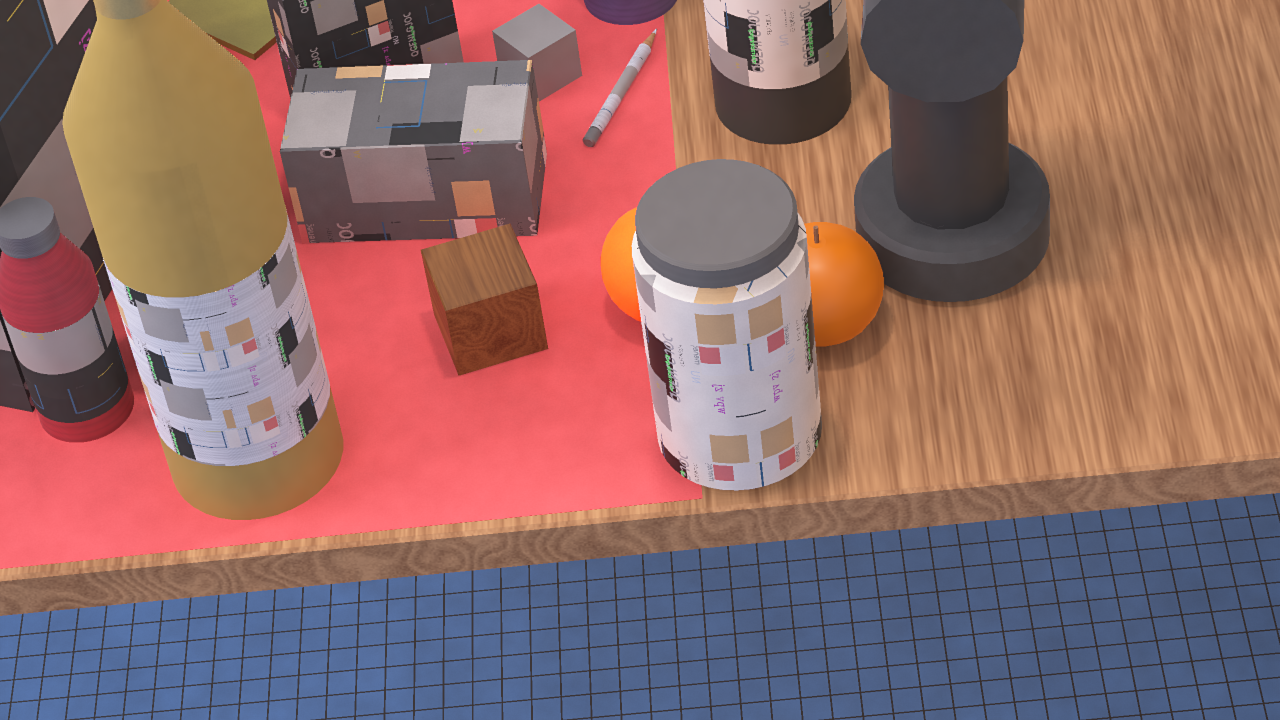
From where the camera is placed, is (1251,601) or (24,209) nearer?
(24,209)

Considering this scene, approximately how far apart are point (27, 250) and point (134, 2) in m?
0.205

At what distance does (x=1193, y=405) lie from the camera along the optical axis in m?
1.476

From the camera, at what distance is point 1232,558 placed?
2.232m

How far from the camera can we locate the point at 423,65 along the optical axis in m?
1.611

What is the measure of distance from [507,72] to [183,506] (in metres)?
0.294

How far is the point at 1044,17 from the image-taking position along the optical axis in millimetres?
1693

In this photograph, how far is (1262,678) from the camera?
7.061ft

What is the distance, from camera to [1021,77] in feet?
5.445

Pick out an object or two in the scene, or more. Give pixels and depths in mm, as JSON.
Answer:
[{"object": "pen", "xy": [618, 91], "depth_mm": 1674}, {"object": "cube", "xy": [541, 47], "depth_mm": 1666}]

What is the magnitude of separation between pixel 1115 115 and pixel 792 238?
327 millimetres

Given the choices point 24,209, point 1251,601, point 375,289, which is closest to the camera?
point 24,209

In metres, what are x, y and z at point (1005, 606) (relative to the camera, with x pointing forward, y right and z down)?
(2.222, 0.270, 0.182)

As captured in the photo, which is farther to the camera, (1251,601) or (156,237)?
(1251,601)

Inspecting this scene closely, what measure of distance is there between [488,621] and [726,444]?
2.801ft

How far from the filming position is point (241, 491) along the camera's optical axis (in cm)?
147.0

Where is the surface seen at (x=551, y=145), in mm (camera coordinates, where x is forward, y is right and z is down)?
(1659, -49, -118)

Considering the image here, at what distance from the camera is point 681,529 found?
146.9 centimetres
